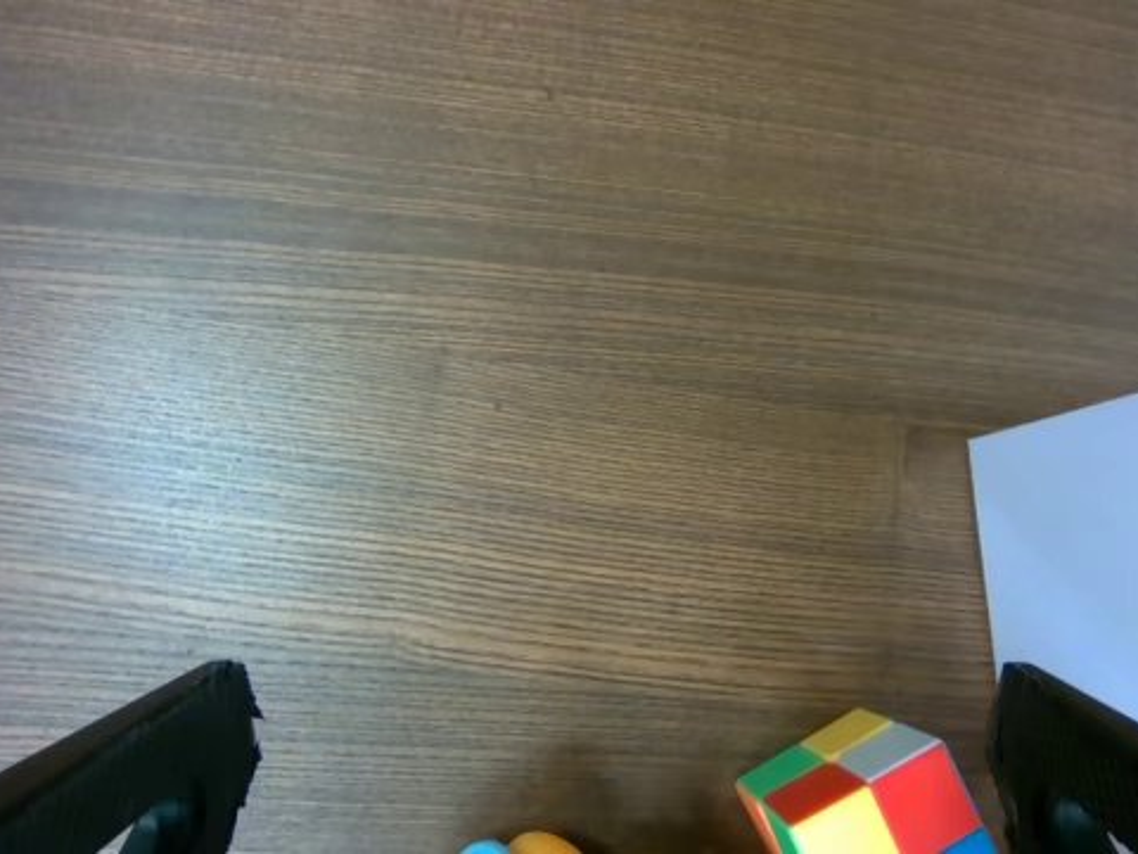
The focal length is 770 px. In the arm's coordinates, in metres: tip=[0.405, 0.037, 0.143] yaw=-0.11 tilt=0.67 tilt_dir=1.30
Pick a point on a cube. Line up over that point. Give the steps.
Cube: at (873, 795)
Where the gripper would land: (559, 629)
Error right in the image: about 0.081 m
Error up in the image: about -0.040 m
Image right, in the arm's axes = (cos(yaw), sin(yaw)) = (cos(-0.11), sin(-0.11)) = (0.994, -0.110)
Image up, in the arm's axes = (-sin(yaw), cos(yaw)) = (0.110, 0.994)
Move = error right * image right + error up * image up = 0.081 * (0.994, -0.110) + (-0.040) * (0.110, 0.994) = (0.076, -0.049) m
Target = tip + move = (0.405, 0.037) + (0.076, -0.049) = (0.481, -0.012) m
Length of the move = sqrt(0.076^2 + (-0.049)^2) = 0.090 m
Lined up before the move (within 0.02 m)? 0.090 >= 0.02, so no
